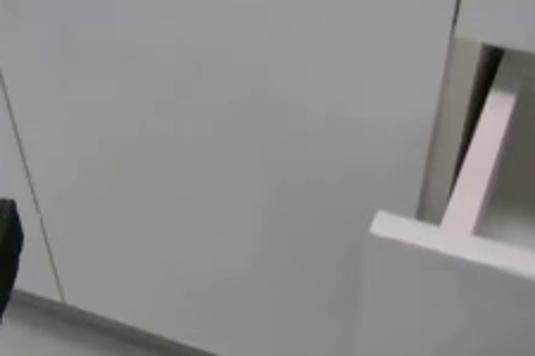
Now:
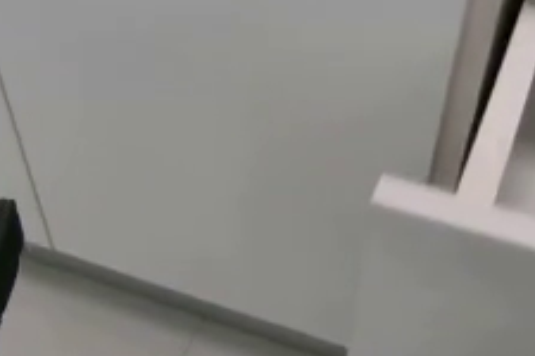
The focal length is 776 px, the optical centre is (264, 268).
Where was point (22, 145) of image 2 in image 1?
[35, 206]
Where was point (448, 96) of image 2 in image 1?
[425, 165]
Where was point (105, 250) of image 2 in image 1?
[112, 301]
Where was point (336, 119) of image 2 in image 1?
[325, 185]
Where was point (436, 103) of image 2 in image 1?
[415, 171]
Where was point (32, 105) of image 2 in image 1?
[45, 170]
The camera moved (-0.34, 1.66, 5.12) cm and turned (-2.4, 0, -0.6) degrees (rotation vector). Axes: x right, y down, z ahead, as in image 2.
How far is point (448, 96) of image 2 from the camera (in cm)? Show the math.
In image 1: (425, 165)
Lens distortion: small
With the camera's turn undone = (425, 165) rotated by (2.4, 0, 0.6) degrees = (427, 133)
Shift in y = 133 − 96 = 37 px
Pixels from centre = 133 − 268 = -135 px
Depth = (focal length × move down − pixels from centre × move ahead) ÷ shift = (776 × 1.66 − (-135) × 5.12) ÷ 37 = (1288.16 − (-691.2)) ÷ 37 = 1979.36 ÷ 37 = 53.5 cm
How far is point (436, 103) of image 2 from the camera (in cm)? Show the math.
In image 1: (415, 171)
Lens distortion: small
With the camera's turn undone = (415, 171) rotated by (2.4, 0, 0.6) degrees = (417, 139)
Shift in y = 139 − 103 = 36 px
Pixels from centre = 139 − 268 = -129 px
Depth = (focal length × move down − pixels from centre × move ahead) ÷ shift = (776 × 1.66 − (-129) × 5.12) ÷ 36 = (1288.16 − (-660.48)) ÷ 36 = 1948.64 ÷ 36 = 54.1 cm
